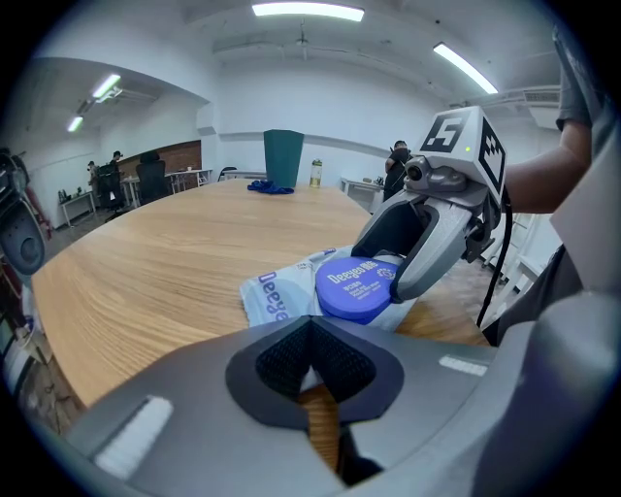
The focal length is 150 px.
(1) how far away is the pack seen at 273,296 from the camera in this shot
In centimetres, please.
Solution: 11.9
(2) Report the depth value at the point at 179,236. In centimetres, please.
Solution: 21.0
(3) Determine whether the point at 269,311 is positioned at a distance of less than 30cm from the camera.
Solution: Yes
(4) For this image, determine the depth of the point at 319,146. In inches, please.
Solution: 96.6
